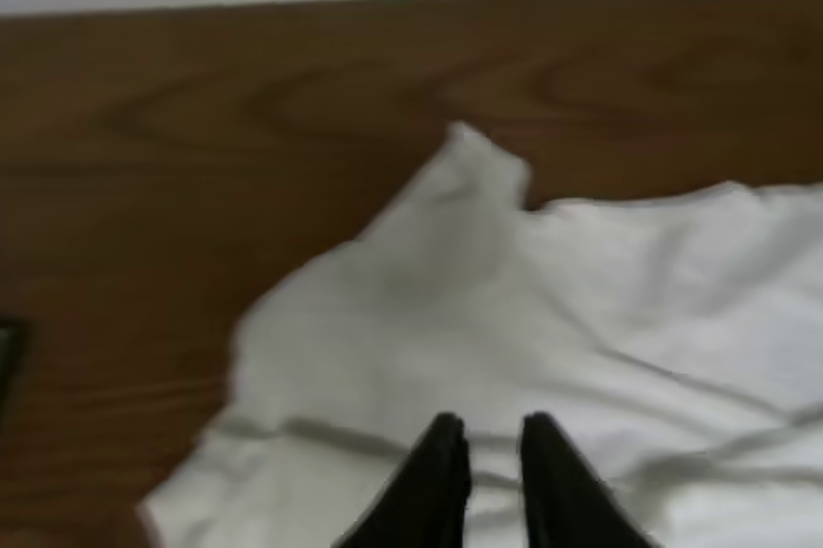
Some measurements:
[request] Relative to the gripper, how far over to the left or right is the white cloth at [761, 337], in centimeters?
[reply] Best guess: 17.0 cm to the right.
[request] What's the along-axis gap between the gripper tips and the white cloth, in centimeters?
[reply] The white cloth is 21.4 cm ahead.
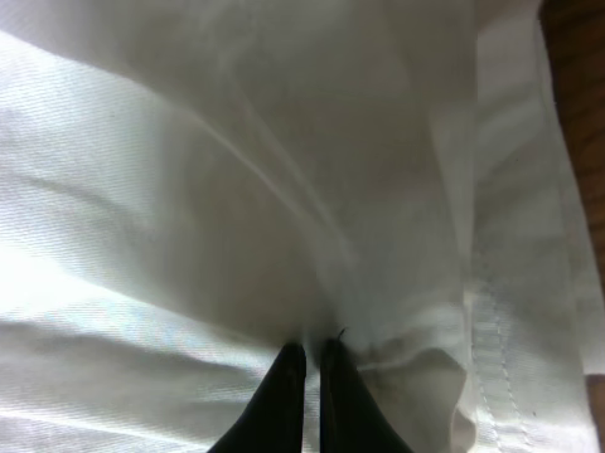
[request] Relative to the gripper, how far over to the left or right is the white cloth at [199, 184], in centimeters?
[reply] Best guess: 2.3 cm to the left.
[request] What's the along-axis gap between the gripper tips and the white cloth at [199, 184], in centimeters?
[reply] The white cloth at [199, 184] is 0.8 cm ahead.
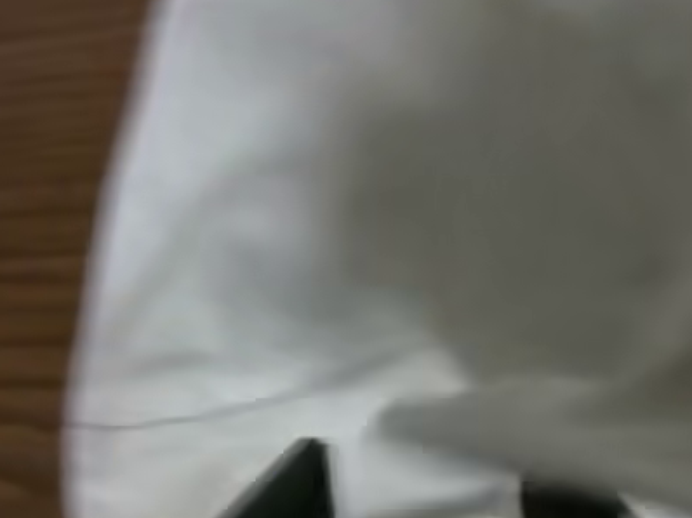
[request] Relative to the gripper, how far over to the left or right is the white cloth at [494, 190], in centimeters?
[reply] Best guess: 2.0 cm to the right.
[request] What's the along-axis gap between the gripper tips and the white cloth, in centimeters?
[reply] The white cloth is 8.0 cm ahead.
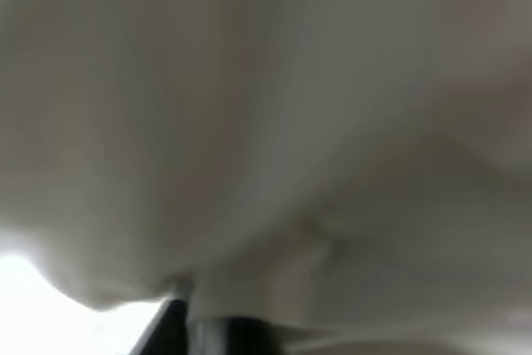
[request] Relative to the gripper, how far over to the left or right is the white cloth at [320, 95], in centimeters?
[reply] Best guess: 2.0 cm to the right.
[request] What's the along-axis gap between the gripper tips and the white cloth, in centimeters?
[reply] The white cloth is 1.1 cm ahead.
